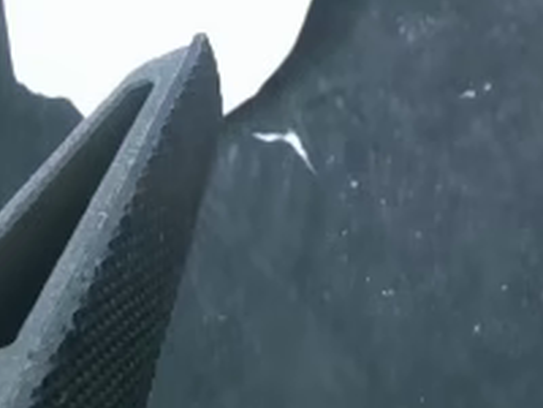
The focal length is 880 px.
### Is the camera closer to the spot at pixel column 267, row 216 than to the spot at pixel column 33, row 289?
No

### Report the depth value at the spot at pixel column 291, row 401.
~26.3 centimeters

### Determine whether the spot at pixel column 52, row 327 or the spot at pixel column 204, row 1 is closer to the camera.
The spot at pixel column 52, row 327

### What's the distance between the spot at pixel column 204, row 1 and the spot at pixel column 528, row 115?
~10.7 centimeters

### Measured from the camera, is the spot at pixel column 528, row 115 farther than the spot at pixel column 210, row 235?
No

